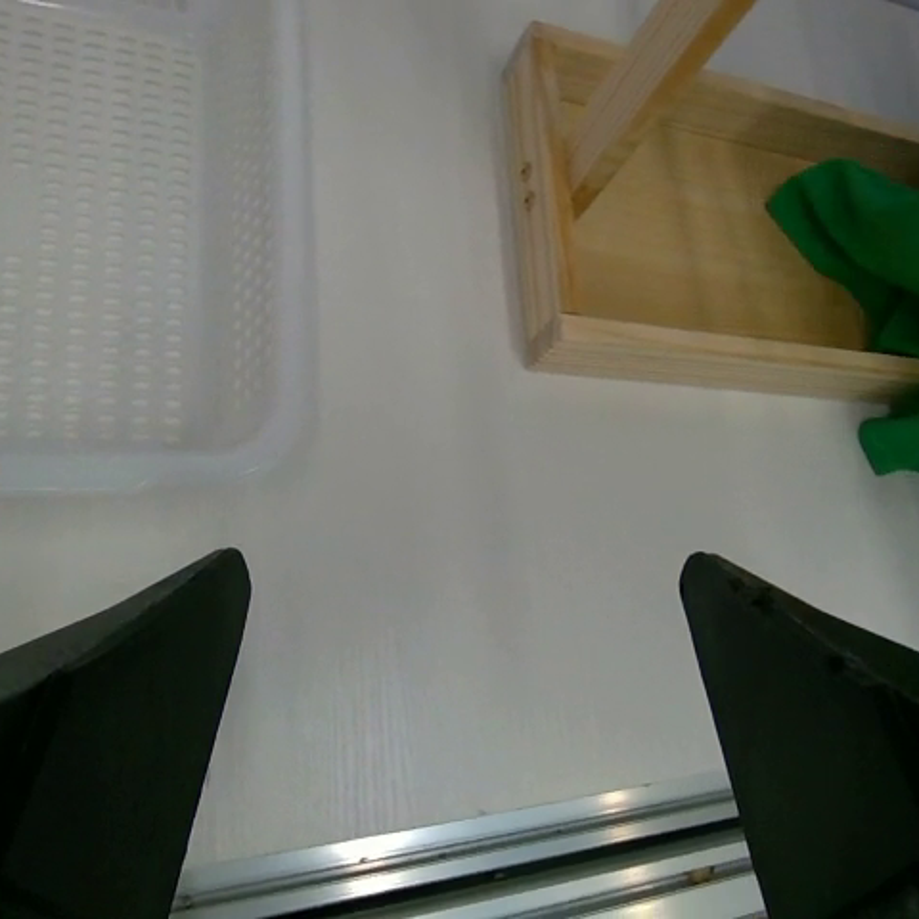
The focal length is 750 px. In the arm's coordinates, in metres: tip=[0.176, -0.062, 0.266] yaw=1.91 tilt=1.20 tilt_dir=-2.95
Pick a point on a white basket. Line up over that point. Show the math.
White basket: pixel (87, 200)
Where the gripper would land: (297, 646)
Offset right in the picture: about -0.133 m
Offset up in the picture: about 0.230 m
Picture right, in the arm's axes = (cos(yaw), sin(yaw)) = (cos(1.91), sin(1.91)) = (-0.333, 0.943)
Picture up, in the arm's axes = (-sin(yaw), cos(yaw)) = (-0.943, -0.333)
Move = offset right * picture right + offset up * picture up = -0.133 * (-0.333, 0.943) + 0.230 * (-0.943, -0.333) = (-0.173, -0.202) m
Goal = tip + move = (0.176, -0.062) + (-0.173, -0.202) = (0.003, -0.264) m
Distance to move = sqrt((-0.173)^2 + (-0.202)^2) = 0.266 m
Lined up before moving (within 0.02 m)? 0.266 >= 0.02, so no
